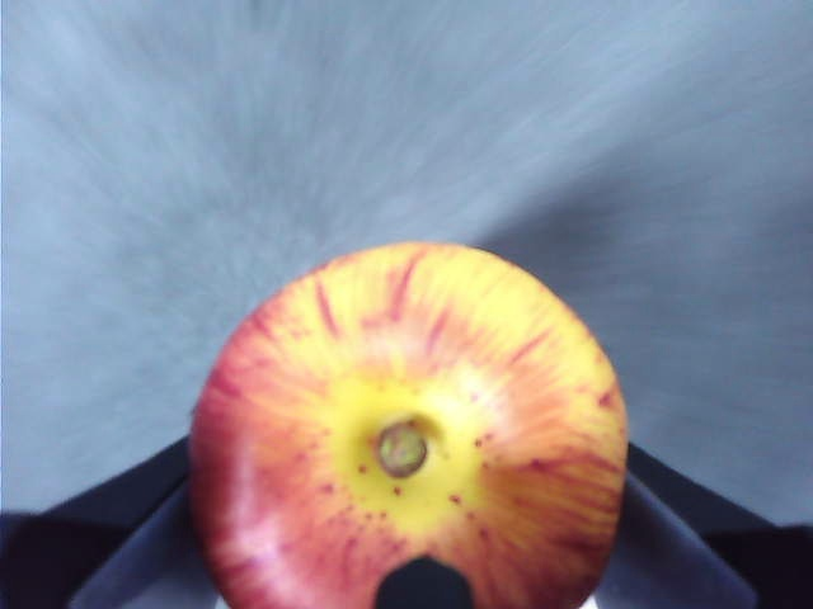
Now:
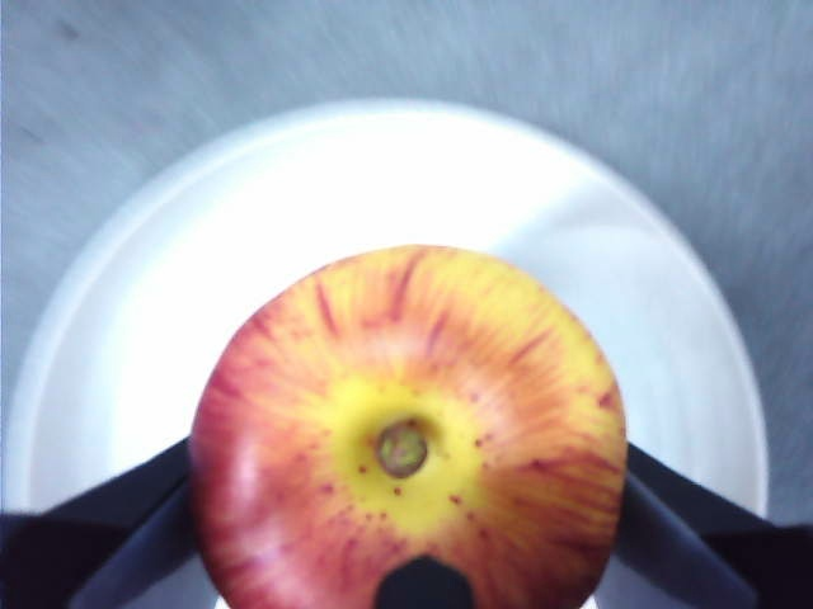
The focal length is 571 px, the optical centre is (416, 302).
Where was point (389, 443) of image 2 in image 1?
moved
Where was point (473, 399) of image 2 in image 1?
moved
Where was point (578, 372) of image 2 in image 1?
moved
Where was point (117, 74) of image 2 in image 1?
hidden
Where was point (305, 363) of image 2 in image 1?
moved
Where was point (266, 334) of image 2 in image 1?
moved
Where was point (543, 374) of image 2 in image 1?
moved
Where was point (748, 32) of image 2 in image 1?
out of view
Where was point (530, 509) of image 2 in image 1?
moved
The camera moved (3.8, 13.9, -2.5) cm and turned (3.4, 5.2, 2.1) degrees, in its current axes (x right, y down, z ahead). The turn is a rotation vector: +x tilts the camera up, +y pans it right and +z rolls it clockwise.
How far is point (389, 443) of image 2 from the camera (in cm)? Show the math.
In image 1: it moved, so can't triangulate
Estimated depth: about 8.5 cm
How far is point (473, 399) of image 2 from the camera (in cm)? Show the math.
In image 1: it moved, so can't triangulate
Estimated depth: about 8.6 cm
